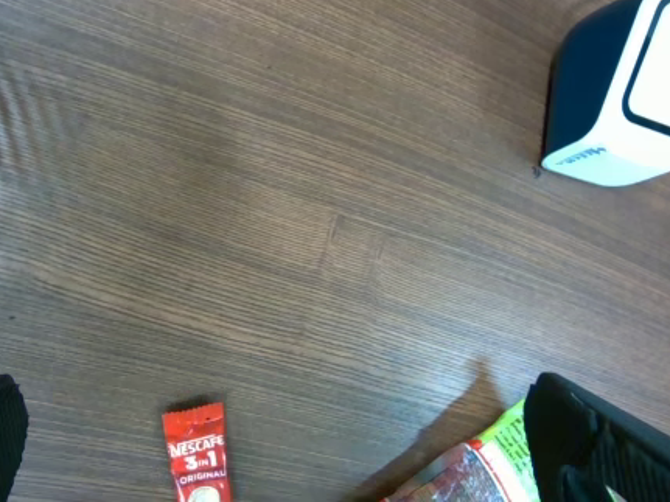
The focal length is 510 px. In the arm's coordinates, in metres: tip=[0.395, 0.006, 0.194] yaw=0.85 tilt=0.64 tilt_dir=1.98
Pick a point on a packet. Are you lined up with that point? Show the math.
Packet: pixel (191, 426)
Spot straight below the gripper: (168, 321)
Offset right in the image ≈ 0.014 m
Offset up in the image ≈ -0.058 m
Image right, in the arm's axes = (cos(yaw), sin(yaw)) = (cos(0.85), sin(0.85)) = (0.660, 0.751)
Image up, in the arm's axes = (-sin(yaw), cos(yaw)) = (-0.751, 0.660)
Move = offset right * image right + offset up * image up = 0.014 * (0.660, 0.751) + (-0.058) * (-0.751, 0.660) = (0.053, -0.028) m
Goal = tip + move = (0.395, 0.006) + (0.053, -0.028) = (0.448, -0.022) m
Distance to move = sqrt(0.053^2 + (-0.028)^2) = 0.060 m
Lined up (within 0.02 m)? 0.060 >= 0.02, so no
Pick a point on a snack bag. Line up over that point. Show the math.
Snack bag: pixel (482, 471)
Spot straight below the gripper: (168, 321)
Offset right in the image ≈ 0.213 m
Offset up in the image ≈ -0.104 m
Image right, in the arm's axes = (cos(yaw), sin(yaw)) = (cos(0.85), sin(0.85)) = (0.660, 0.751)
Image up, in the arm's axes = (-sin(yaw), cos(yaw)) = (-0.751, 0.660)
Move = offset right * image right + offset up * image up = 0.213 * (0.660, 0.751) + (-0.104) * (-0.751, 0.660) = (0.219, 0.091) m
Goal = tip + move = (0.395, 0.006) + (0.219, 0.091) = (0.614, 0.097) m
Distance to move = sqrt(0.219^2 + 0.091^2) = 0.237 m
Already lined up (within 0.02 m)? 0.237 >= 0.02, so no
